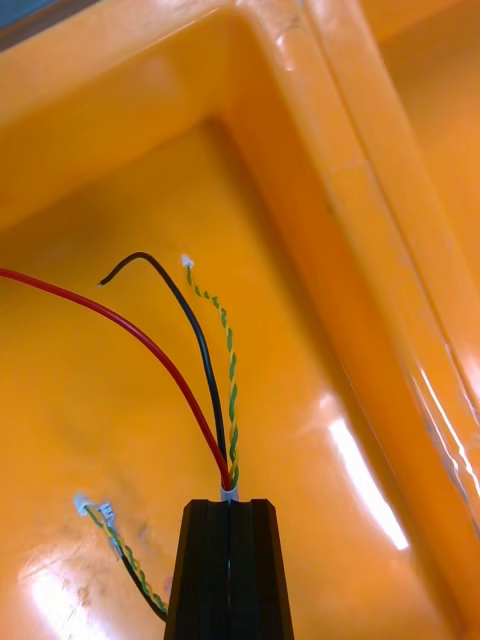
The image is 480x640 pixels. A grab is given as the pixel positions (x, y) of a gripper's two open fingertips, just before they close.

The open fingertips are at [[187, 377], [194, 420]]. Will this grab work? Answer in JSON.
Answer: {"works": false, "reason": "slips"}

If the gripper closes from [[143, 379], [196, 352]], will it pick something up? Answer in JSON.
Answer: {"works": true}

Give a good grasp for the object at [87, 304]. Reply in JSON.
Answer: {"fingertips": [[133, 366], [172, 324]]}

